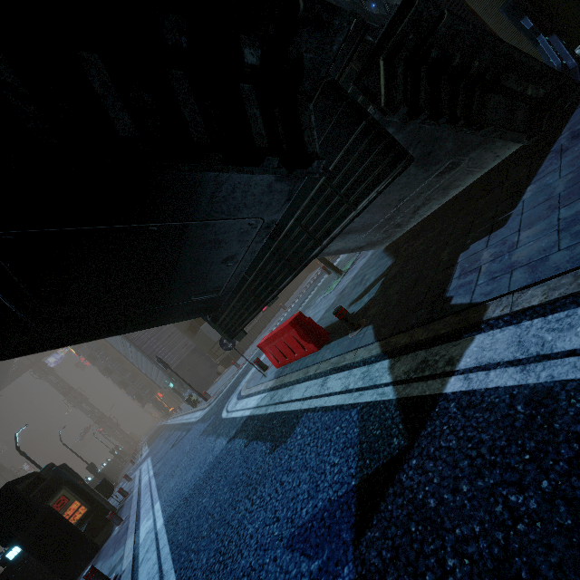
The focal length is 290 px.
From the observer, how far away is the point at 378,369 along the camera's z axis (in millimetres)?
3936

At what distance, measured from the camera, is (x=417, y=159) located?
4910 mm

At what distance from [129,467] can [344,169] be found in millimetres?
39034

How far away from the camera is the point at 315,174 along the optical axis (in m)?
2.48

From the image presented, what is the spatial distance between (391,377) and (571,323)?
182 cm

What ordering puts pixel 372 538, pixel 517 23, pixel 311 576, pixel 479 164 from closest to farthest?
pixel 372 538, pixel 311 576, pixel 479 164, pixel 517 23

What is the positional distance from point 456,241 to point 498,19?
24.8 ft

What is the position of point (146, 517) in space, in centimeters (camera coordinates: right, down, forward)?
(-411, 650, 830)

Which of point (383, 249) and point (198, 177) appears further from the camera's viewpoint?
point (383, 249)

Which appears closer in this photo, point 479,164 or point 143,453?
point 479,164

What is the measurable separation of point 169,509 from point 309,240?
24.7 ft

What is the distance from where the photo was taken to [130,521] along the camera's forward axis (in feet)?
31.0

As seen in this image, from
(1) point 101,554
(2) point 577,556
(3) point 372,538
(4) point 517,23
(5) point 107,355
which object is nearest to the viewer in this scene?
(2) point 577,556

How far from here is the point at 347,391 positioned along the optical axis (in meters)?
4.14

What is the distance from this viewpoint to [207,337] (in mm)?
20859

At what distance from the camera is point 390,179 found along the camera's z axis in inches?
92.6

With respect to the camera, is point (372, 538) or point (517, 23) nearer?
point (372, 538)

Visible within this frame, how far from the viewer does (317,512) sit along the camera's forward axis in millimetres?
2822

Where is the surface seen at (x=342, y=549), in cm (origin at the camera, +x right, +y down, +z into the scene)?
(41, 205, 229)

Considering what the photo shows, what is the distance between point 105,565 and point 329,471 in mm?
9152

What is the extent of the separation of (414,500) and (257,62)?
3137 millimetres

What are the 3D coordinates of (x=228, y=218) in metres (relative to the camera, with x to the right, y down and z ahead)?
(-0.62, -0.72, 2.93)

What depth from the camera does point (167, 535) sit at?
5785 mm
